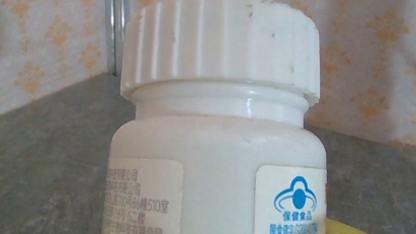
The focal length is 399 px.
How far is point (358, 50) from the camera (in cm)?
62.1
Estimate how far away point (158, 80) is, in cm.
6.9
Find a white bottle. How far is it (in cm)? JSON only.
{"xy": [215, 190], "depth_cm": 6.1}
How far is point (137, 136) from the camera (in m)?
0.07
